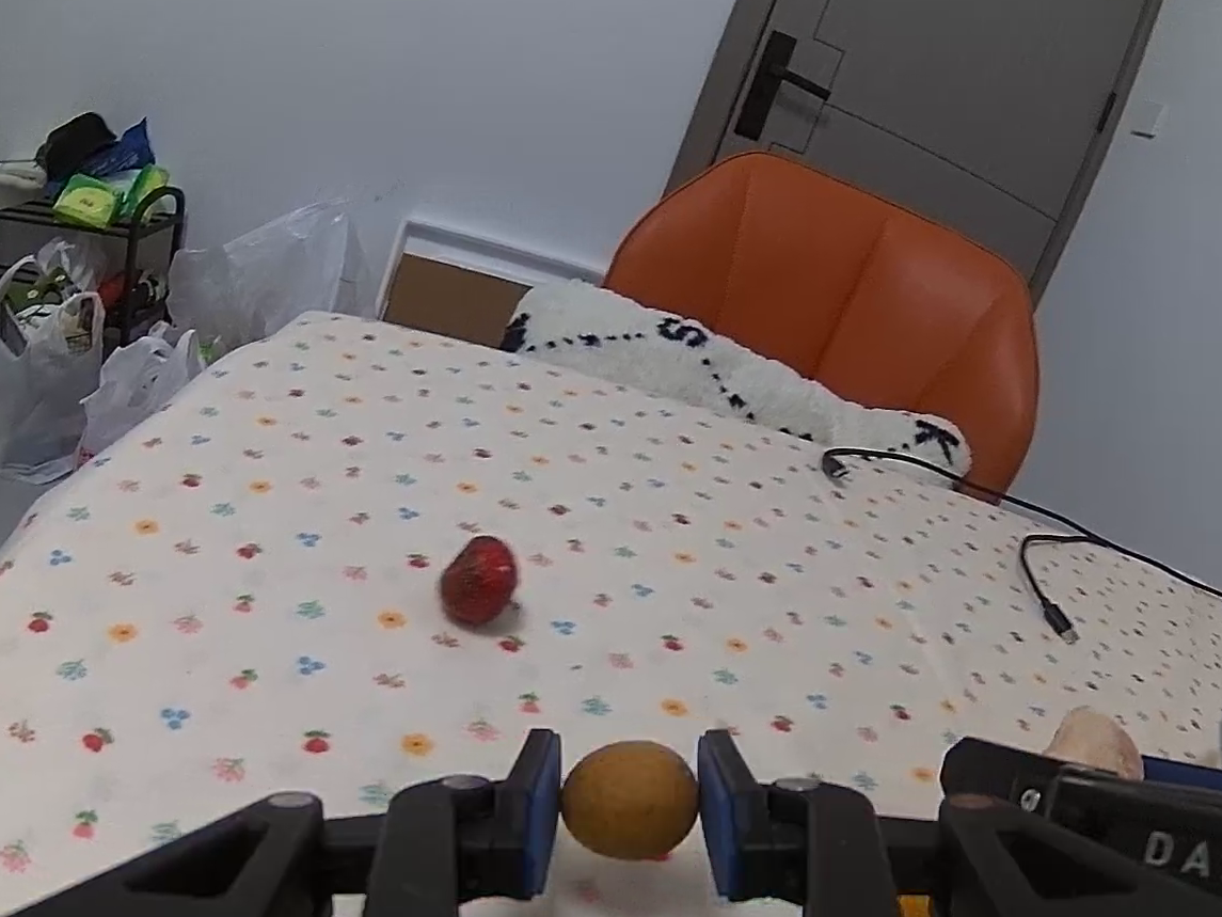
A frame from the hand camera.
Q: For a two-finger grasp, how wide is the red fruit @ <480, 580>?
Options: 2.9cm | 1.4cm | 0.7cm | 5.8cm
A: 2.9cm
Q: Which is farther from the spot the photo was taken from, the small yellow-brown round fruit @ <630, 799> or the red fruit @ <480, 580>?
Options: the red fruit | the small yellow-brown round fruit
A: the red fruit
